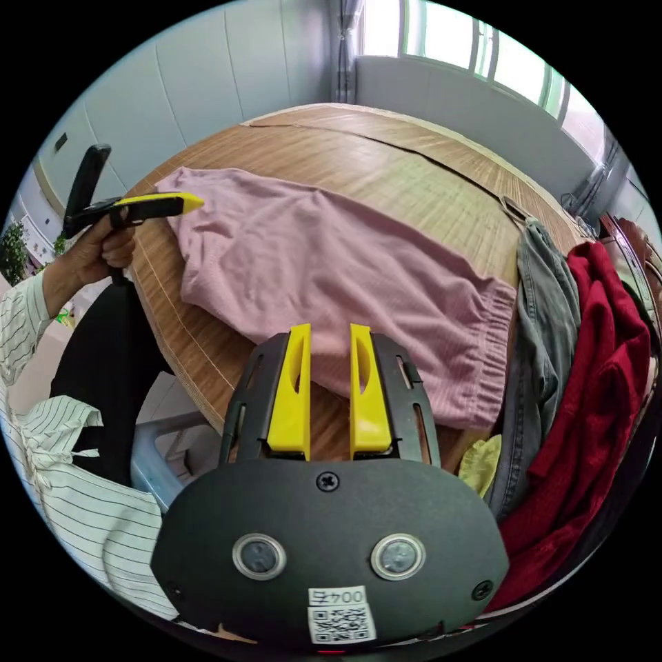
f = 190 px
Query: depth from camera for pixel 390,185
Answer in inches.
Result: In camera coordinates, pixel 390,185 has a depth of 16.3in.
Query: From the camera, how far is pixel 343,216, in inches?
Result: Pixel 343,216 sits 12.5in from the camera.
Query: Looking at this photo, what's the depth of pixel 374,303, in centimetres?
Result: The depth of pixel 374,303 is 27.4cm.
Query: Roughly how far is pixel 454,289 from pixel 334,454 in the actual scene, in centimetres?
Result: The 3D distance between pixel 454,289 and pixel 334,454 comes to 30.0cm.
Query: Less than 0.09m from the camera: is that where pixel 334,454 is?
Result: no
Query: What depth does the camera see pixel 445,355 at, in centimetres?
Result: The distance between the lens and pixel 445,355 is 24.2cm.
